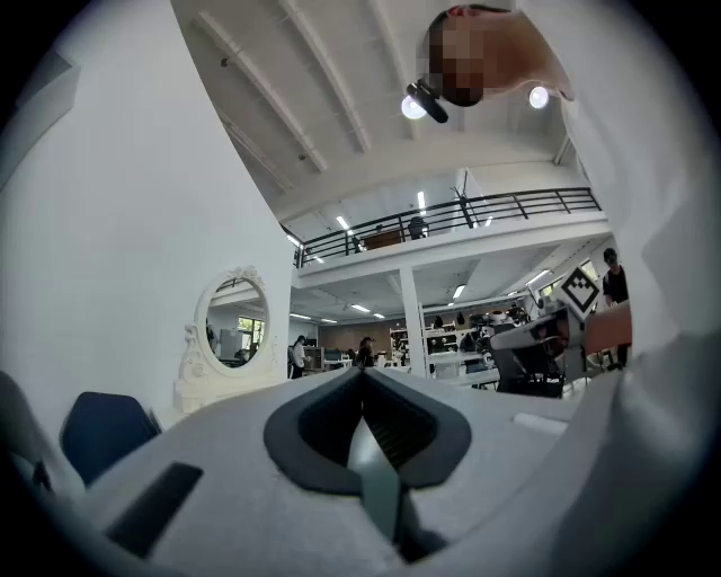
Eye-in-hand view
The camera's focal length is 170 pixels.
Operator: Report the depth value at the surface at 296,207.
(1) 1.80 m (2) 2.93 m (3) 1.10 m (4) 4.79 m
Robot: 4
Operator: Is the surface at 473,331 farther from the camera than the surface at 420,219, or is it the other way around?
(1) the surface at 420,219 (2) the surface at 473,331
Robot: 1
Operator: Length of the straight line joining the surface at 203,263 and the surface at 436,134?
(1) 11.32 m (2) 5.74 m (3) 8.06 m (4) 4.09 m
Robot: 2
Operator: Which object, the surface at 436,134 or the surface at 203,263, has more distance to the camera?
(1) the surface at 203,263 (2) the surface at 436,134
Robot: 2
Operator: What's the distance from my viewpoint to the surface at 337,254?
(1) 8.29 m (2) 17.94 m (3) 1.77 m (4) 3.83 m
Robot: 4
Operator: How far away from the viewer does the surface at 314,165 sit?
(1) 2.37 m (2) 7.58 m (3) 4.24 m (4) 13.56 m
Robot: 3
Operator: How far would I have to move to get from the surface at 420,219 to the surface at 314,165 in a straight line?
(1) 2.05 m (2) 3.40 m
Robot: 2
